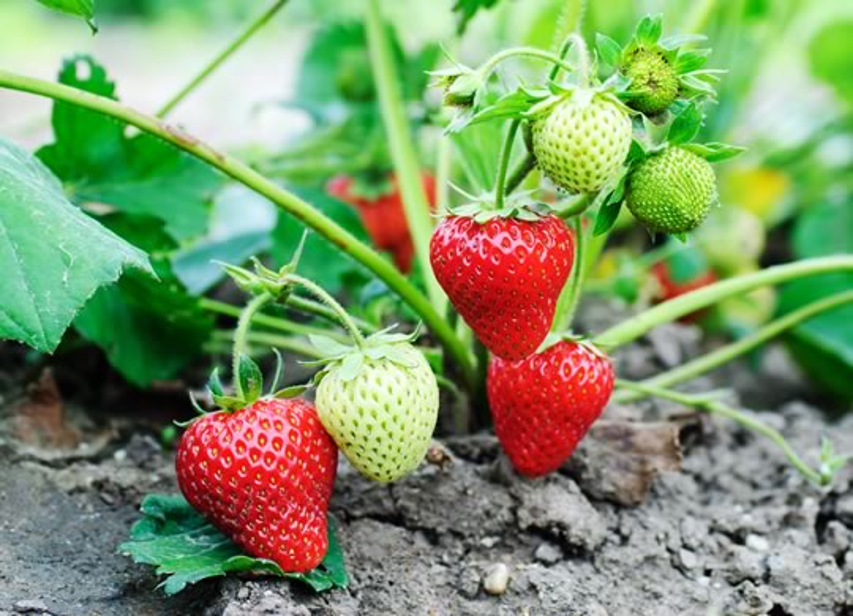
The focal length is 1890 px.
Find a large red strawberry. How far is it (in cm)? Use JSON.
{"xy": [263, 479], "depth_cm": 40.4}
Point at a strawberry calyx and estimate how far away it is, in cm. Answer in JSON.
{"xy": [245, 387], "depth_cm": 41.4}
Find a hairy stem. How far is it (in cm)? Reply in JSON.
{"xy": [732, 416], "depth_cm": 49.1}
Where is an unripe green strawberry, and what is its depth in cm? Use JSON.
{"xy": [381, 409], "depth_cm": 40.5}
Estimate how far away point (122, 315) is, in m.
0.499
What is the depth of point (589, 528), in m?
0.454
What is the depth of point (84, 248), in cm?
39.5
